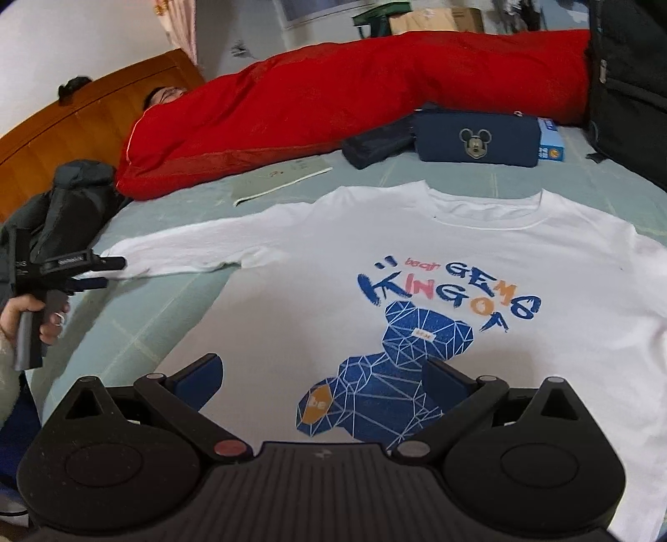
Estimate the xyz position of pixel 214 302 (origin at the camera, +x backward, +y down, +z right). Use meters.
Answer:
(-0.303, 0.016, -0.110)

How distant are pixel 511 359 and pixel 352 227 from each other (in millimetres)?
217

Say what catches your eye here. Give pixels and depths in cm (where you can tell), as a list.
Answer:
- black backpack (630, 84)
- white long-sleeved shirt (417, 259): 26.1 cm
- paper sheet (279, 177): 55.2 cm
- navy pouch (475, 140): 37.6 cm
- dark jacket (63, 200): 58.5 cm
- red quilt (334, 92): 57.0 cm

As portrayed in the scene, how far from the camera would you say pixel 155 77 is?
1106 mm

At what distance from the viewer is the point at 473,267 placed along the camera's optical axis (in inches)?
9.19

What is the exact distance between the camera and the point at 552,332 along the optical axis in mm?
167

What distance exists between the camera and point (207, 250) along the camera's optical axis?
15.62 inches

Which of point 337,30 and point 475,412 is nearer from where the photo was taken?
point 475,412

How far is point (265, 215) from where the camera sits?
16.89 inches

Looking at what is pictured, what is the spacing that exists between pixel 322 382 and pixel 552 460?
0.556 ft

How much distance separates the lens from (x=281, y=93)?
626mm

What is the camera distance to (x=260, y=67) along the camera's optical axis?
75.0 cm

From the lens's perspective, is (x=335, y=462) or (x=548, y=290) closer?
(x=335, y=462)

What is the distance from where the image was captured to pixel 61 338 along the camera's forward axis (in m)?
0.363

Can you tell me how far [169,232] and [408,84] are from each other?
0.522 m

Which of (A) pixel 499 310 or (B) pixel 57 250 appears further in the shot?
(B) pixel 57 250

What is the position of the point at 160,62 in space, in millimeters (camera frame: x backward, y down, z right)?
(-1113, -1143, -825)

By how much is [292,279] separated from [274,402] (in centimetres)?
12.4
